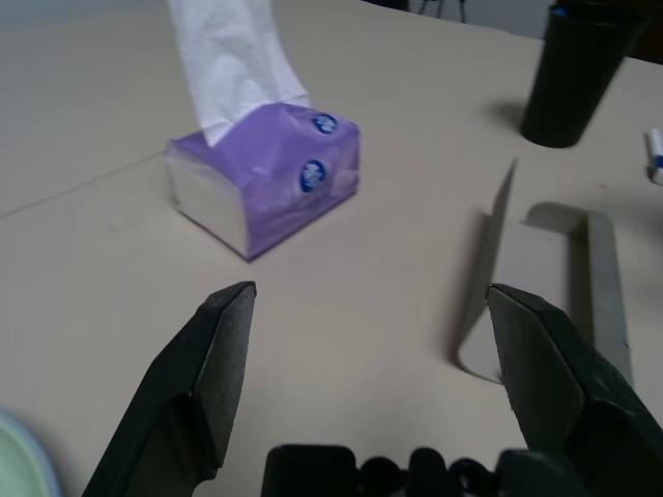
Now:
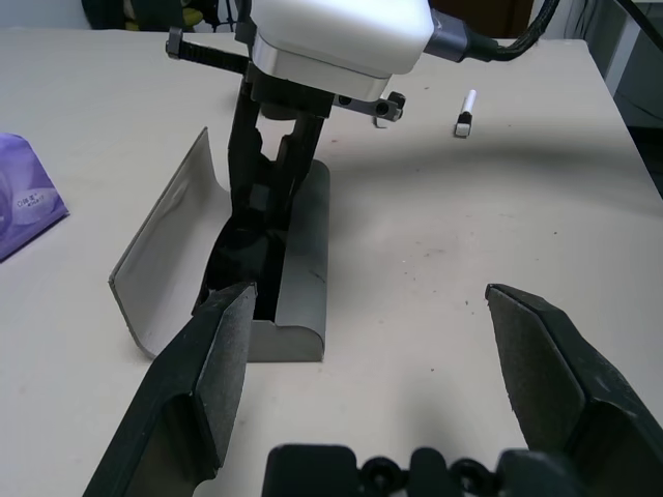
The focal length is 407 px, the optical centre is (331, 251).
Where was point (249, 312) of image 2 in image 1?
on the gripper
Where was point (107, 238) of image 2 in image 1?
[393, 227]
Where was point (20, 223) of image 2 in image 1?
[332, 195]
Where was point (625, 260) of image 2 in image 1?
out of view
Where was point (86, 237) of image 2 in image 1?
[375, 220]
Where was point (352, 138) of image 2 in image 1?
[624, 188]
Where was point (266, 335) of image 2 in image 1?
hidden
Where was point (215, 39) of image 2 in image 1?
[462, 29]
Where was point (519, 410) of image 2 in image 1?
on the gripper
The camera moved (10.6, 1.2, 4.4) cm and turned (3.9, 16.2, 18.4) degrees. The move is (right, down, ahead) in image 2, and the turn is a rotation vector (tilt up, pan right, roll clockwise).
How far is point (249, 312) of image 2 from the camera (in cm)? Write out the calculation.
Same point in image 1: it moves with the camera, so can't triangulate
Depth: about 11.5 cm
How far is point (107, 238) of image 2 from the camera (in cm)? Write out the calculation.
Same point in image 1: (393, 227)
Lens distortion: small
Corrected for the turn = (393, 227) rotated by (-3.9, -16.2, -18.4) degrees = (273, 255)
Parallax in x = 273 - 107 = 166 px
Pixels from centre = 273 - 331 = -58 px
Depth = (focal length * move right - pixels from centre * move ahead) / parallax = (407 * 10.6 - (-58) * 4.4) / 166 = (4314.2 - (-255.2)) / 166 = 4569.4 / 166 = 27.5 cm
